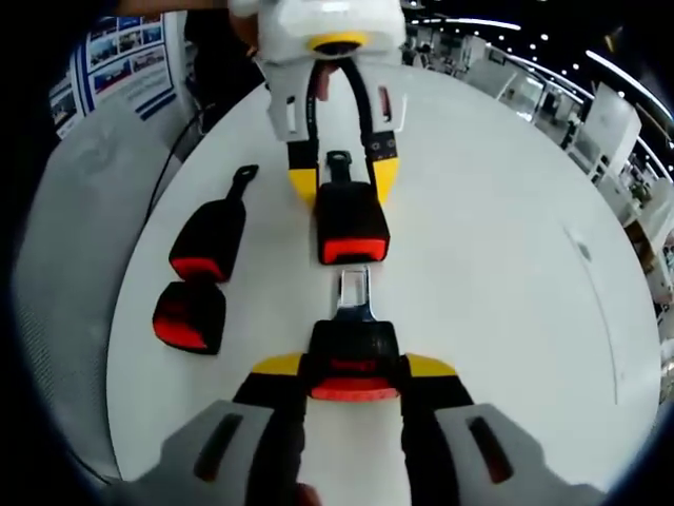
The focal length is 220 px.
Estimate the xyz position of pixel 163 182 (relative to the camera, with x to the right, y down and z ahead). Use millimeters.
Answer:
(-267, -111, 234)

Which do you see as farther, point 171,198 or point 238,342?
point 171,198

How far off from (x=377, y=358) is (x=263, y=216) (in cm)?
15.4

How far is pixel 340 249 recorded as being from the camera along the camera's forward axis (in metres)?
0.152

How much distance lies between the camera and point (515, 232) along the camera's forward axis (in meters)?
0.195

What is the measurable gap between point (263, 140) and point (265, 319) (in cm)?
26.4

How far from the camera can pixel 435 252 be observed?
175mm

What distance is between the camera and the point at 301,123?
0.134 metres

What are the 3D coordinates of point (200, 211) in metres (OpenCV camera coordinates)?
(-0.123, -0.040, 0.159)

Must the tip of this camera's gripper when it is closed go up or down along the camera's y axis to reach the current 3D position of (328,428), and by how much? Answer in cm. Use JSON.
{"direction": "down", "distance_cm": 3.9}

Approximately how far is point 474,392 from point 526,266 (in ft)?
0.456

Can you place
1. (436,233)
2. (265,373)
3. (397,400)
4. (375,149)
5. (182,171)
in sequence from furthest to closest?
1. (182,171)
2. (436,233)
3. (375,149)
4. (397,400)
5. (265,373)

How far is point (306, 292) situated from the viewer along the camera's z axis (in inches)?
6.03

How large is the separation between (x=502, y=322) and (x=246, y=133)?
0.417m

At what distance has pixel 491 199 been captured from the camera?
0.222 m

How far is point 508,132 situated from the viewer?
1.338 feet

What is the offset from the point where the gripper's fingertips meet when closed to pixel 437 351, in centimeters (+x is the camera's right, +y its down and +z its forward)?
(5.8, 0.1, 0.5)

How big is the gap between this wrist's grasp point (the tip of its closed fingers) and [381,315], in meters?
0.037

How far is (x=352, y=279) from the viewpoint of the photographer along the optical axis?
0.522 feet

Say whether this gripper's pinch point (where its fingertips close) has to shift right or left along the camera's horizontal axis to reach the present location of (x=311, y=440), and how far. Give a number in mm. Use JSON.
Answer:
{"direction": "left", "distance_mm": 24}

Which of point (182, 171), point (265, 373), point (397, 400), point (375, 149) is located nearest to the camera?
point (265, 373)

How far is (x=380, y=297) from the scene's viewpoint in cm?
15.2

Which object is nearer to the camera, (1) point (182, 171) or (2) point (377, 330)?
(2) point (377, 330)

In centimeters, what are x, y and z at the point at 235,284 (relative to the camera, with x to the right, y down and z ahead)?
(-8.3, 2.0, 15.4)

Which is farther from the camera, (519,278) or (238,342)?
(519,278)

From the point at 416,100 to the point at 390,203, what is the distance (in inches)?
17.11

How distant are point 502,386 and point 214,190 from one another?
0.332m
